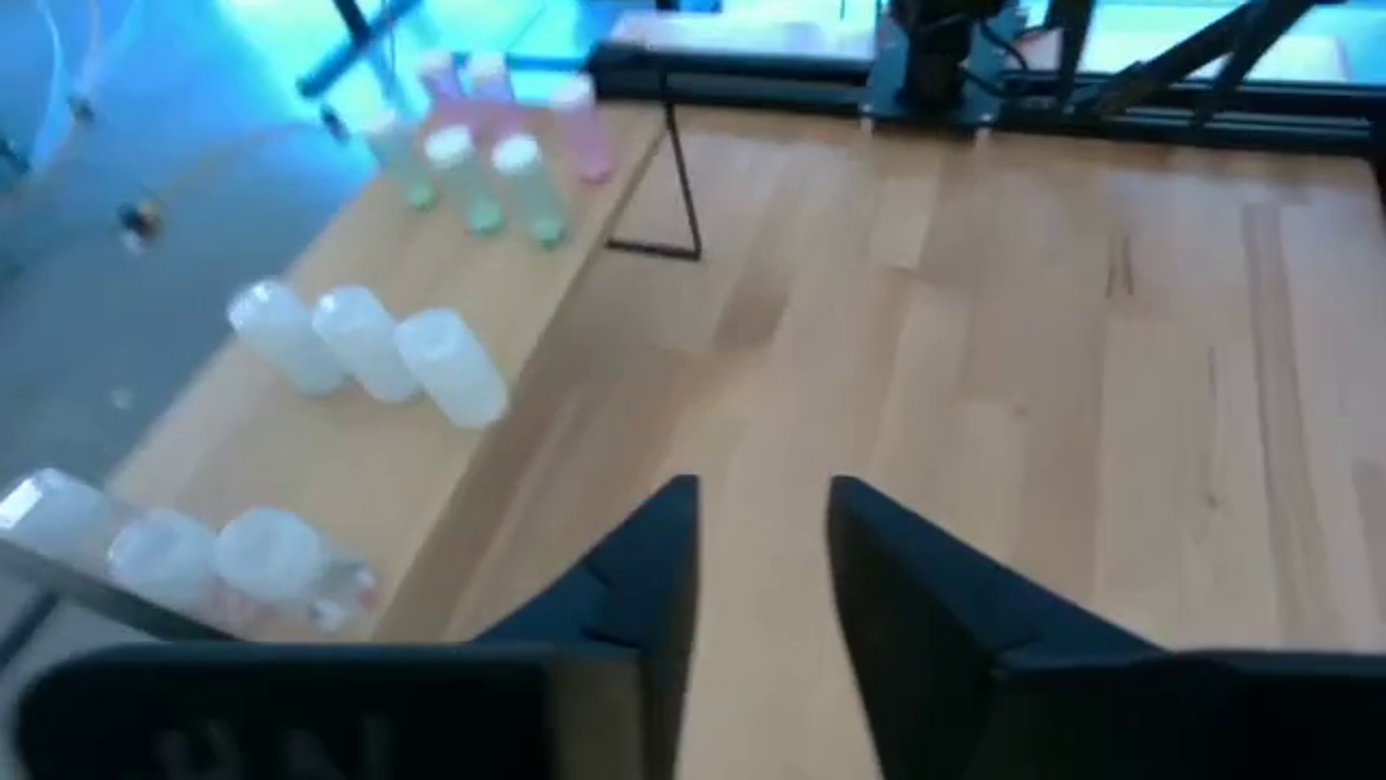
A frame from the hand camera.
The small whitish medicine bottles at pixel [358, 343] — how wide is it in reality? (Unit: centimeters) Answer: approx. 3.2 centimetres
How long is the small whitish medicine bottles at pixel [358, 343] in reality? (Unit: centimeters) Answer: approx. 6.5 centimetres
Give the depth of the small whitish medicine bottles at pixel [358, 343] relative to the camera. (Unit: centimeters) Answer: approx. 33.4 centimetres
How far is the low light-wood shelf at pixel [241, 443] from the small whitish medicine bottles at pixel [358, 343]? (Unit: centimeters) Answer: approx. 10.6 centimetres
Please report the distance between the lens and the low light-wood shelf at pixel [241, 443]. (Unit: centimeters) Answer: approx. 37.5 centimetres
